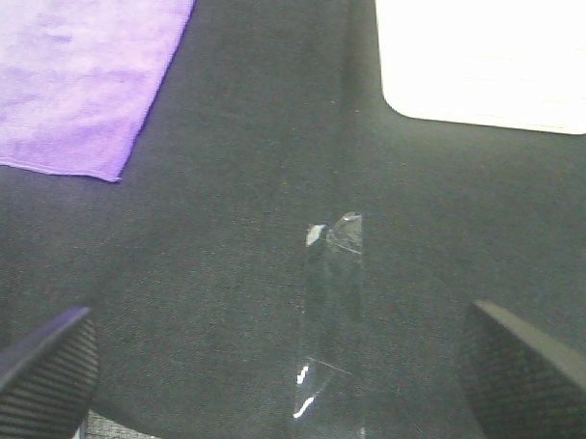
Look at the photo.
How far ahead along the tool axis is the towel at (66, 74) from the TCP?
about 39.3 centimeters
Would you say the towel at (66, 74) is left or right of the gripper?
left
